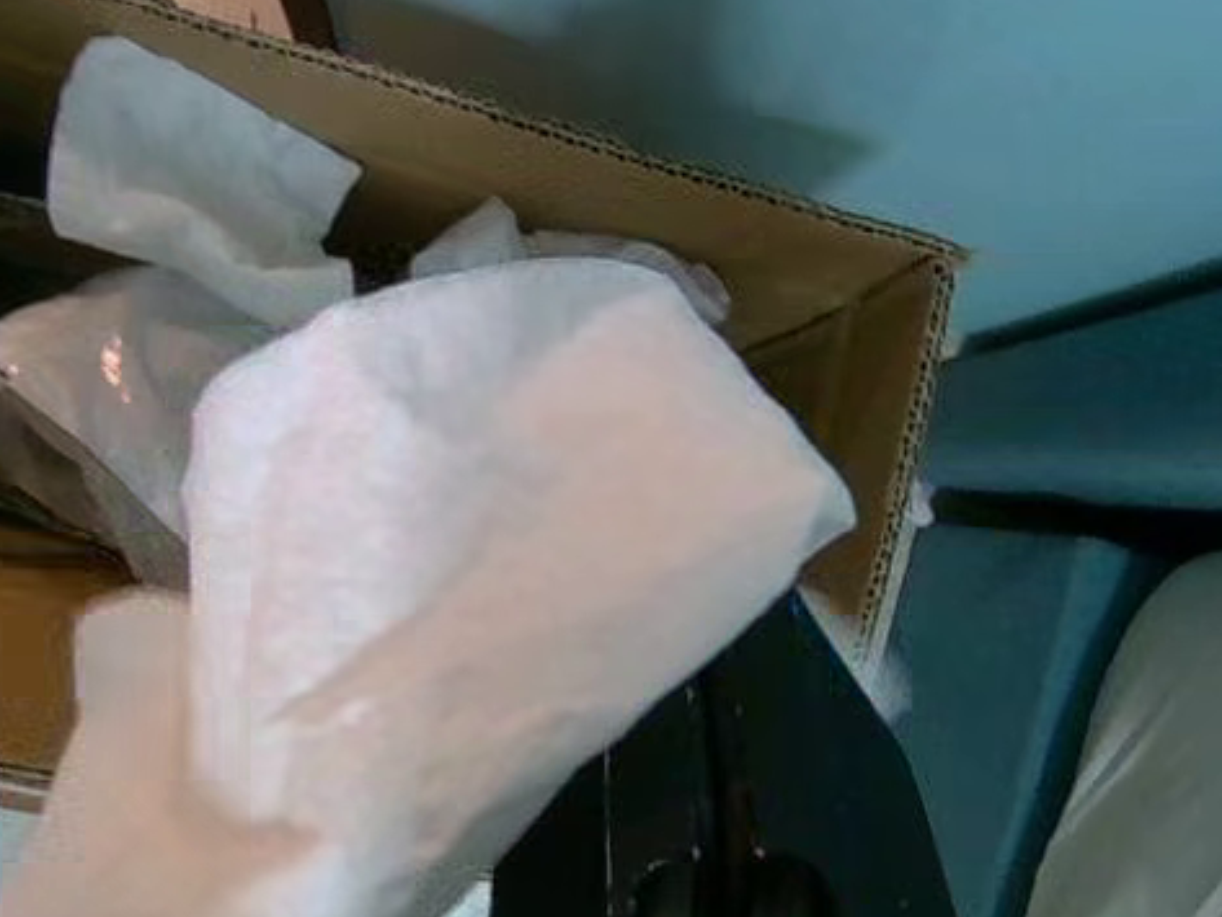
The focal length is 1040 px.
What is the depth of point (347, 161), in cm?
38.0
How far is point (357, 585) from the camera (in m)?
0.064
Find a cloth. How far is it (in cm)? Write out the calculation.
Location: (492, 499)
Edges: (188, 525), (503, 850)
Size in the image = √((503 - 188)² + (850 - 525)²) = 453 px
Physical size ≈ 3.0 cm
Distance = focal length · physical size / size in the image = 1040 · 3.0 / 453 = 6.9 cm
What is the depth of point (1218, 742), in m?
0.484
